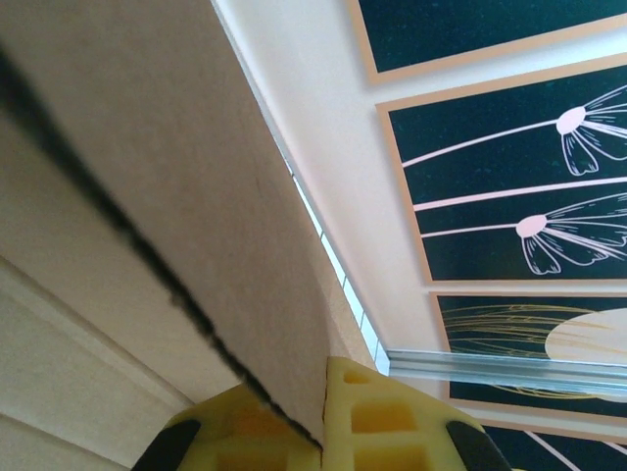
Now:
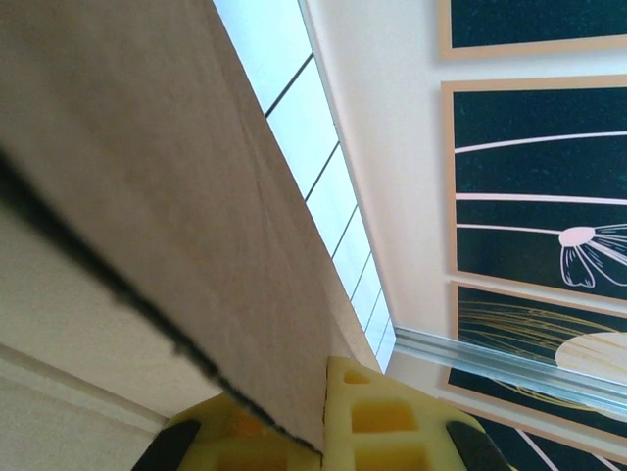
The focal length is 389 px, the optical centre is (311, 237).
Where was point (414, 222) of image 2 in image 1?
[382, 240]
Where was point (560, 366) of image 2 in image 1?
[552, 358]
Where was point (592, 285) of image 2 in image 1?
[558, 270]
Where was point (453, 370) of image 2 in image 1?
[452, 383]
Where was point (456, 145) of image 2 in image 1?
[402, 160]
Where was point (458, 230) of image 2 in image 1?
[423, 240]
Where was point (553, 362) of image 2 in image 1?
[544, 356]
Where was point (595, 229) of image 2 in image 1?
[545, 215]
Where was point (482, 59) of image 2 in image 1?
[406, 78]
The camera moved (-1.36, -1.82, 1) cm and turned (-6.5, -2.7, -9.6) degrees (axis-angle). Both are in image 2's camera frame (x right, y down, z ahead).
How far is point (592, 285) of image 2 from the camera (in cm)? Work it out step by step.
In image 1: (558, 270)
Lens distortion: small
With the camera's turn undone = (558, 270) rotated by (6.5, 2.7, 9.6) degrees = (576, 269)
Parallax in x = 576 - 592 = -16 px
Pixels from centre = 576 - 311 = 265 px
Depth = (focal length * move right - pixels from centre * move ahead) / parallax = (389 * (-1.36) - 265 * 1) / (-16) = (-529.04 - 265) / (-16) = -794.04 / (-16) = 49.6 cm
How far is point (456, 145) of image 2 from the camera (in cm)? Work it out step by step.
In image 1: (402, 160)
Lens distortion: small
With the camera's turn undone = (402, 160) rotated by (6.5, 2.7, 9.6) degrees = (440, 130)
Parallax in x = 440 - 456 = -16 px
Pixels from centre = 440 - 311 = 129 px
Depth = (focal length * move right - pixels from centre * move ahead) / parallax = (389 * (-1.36) - 129 * 1) / (-16) = (-529.04 - 129) / (-16) = -658.04 / (-16) = 41.1 cm
